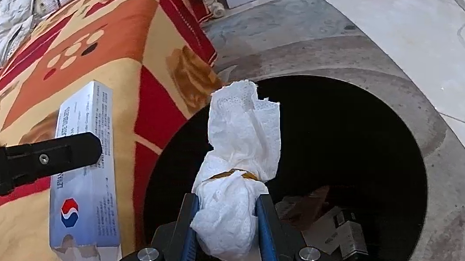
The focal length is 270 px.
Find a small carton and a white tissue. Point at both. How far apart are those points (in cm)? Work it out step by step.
Small carton: at (85, 236), depth ≈ 13.2 cm
White tissue: at (245, 124), depth ≈ 12.9 cm
Difference across the image ≈ 10.7 cm
Depth difference = 13.2 − 12.9 = 0.3 cm
Distance = √(difference across the image² + depth difference²) = √(10.7² + 0.3²) = 10.7 cm
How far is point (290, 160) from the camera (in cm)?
30.3
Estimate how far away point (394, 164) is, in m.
0.179
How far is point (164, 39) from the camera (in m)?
0.468
